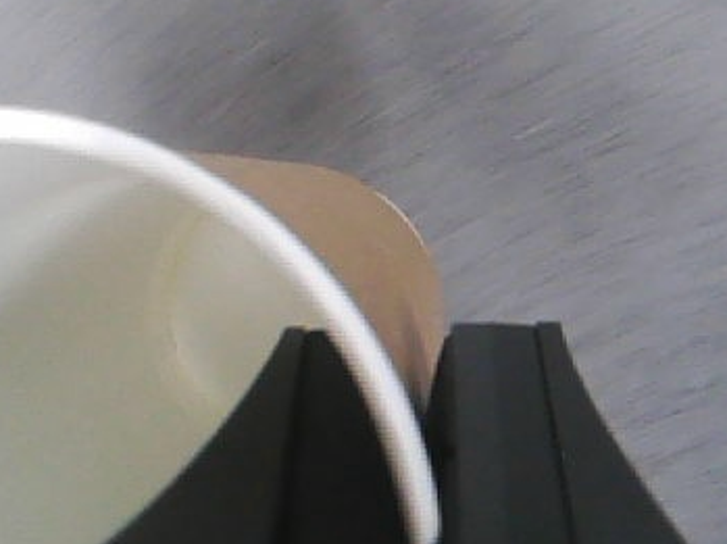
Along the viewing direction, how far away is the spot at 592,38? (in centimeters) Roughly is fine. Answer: 33 cm
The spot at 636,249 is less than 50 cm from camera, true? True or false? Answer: true
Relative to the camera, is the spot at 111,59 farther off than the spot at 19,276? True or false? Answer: true
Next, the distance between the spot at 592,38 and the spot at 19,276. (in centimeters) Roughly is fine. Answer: 23 cm
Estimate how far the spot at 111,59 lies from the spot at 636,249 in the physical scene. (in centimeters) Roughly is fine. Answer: 20 cm
